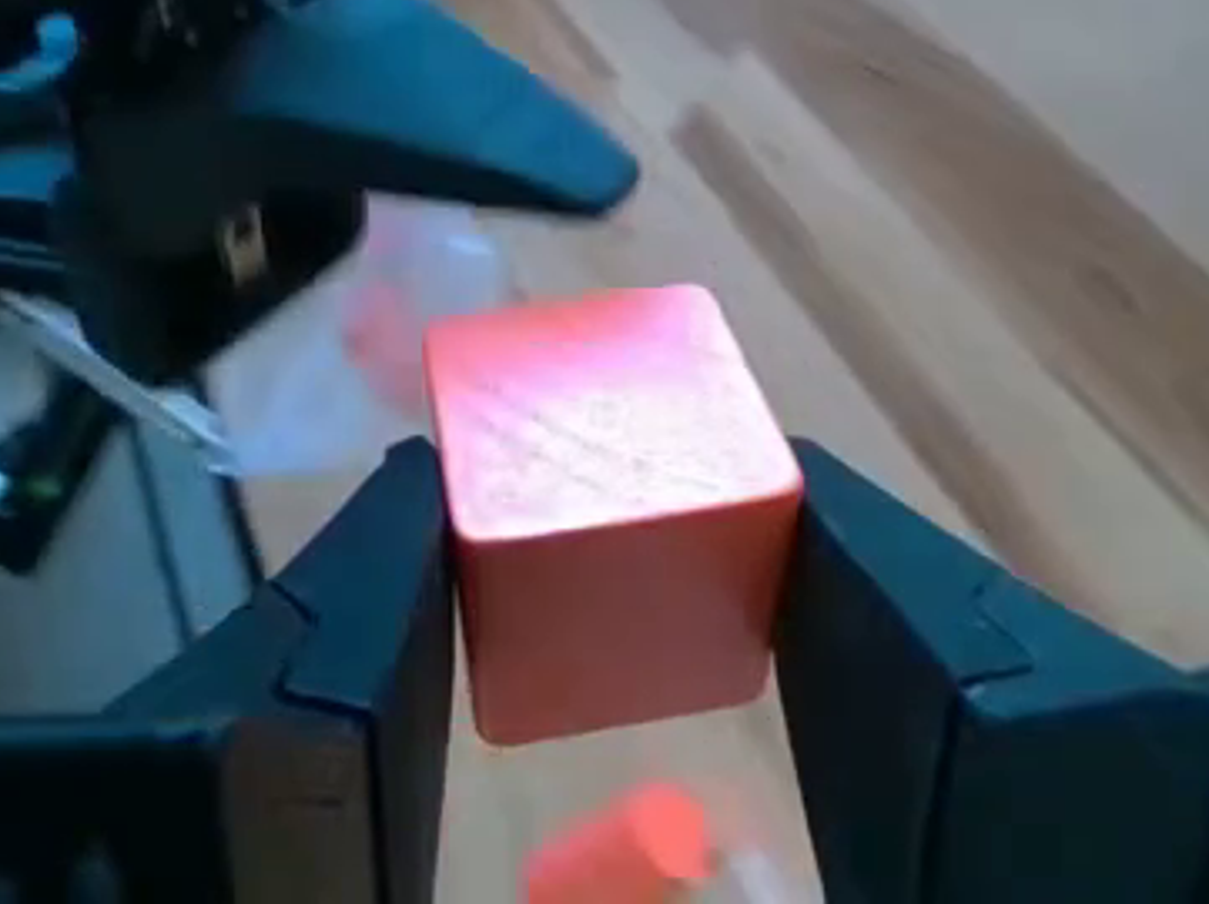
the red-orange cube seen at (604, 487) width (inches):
1.1
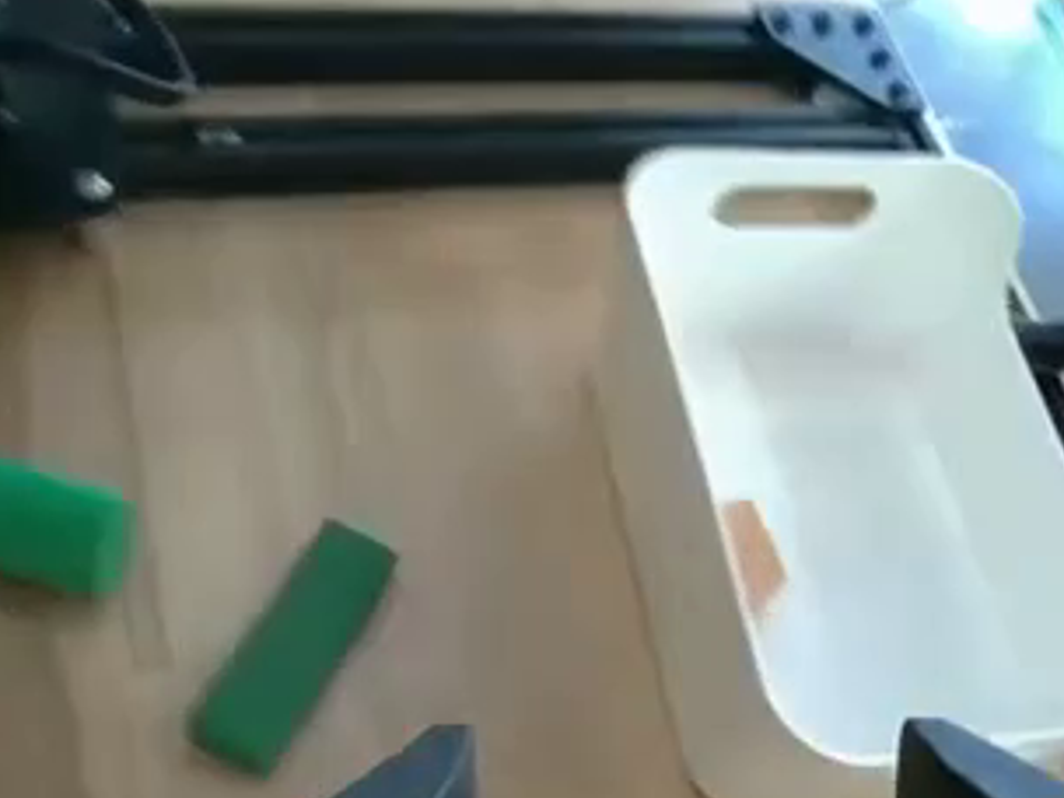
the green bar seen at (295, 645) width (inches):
1.1
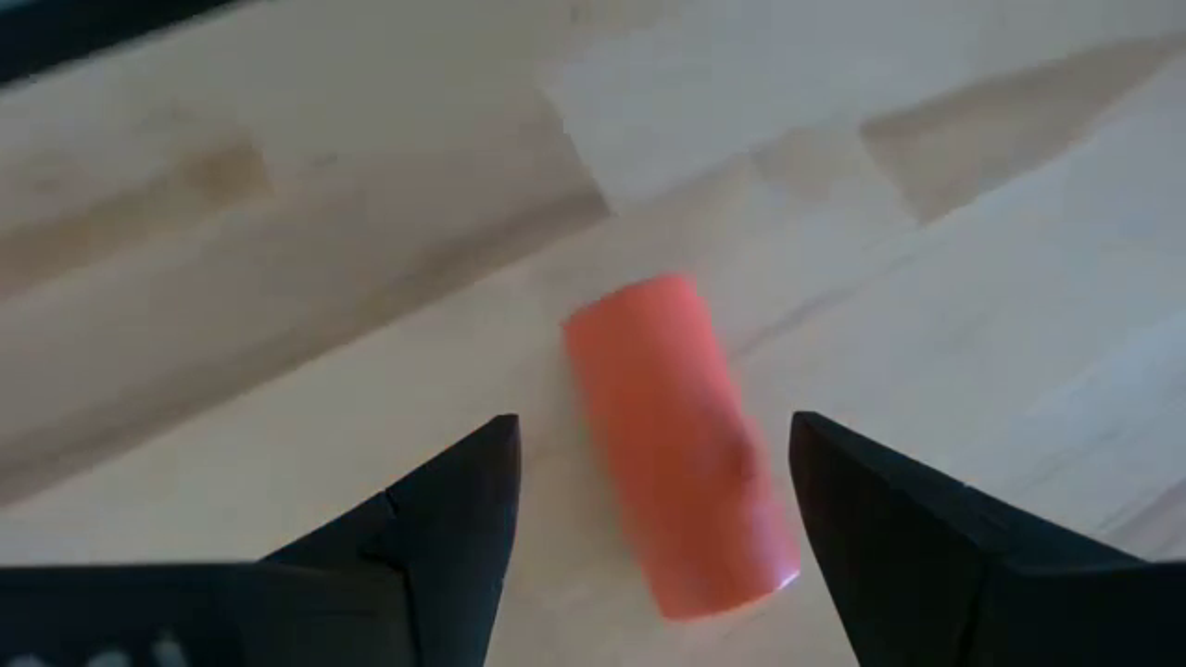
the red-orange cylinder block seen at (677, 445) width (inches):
1.3
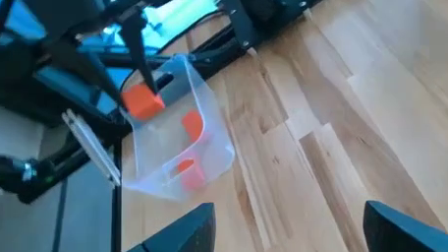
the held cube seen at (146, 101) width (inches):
1.3
